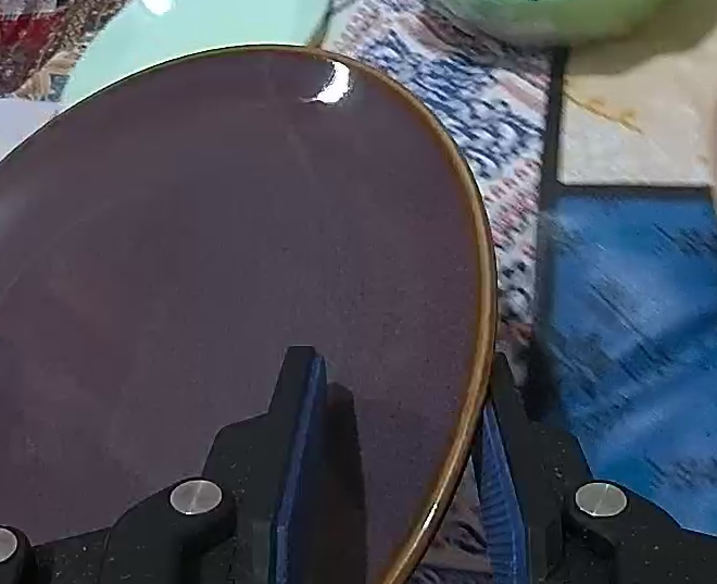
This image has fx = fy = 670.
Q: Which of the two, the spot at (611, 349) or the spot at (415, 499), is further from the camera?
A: The spot at (611, 349)
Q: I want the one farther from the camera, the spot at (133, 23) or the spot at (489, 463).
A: The spot at (133, 23)
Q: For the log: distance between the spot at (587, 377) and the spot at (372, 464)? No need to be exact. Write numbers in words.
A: Four inches
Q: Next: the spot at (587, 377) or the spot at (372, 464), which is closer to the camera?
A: The spot at (372, 464)
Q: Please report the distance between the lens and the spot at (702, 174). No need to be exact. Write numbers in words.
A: Eight inches
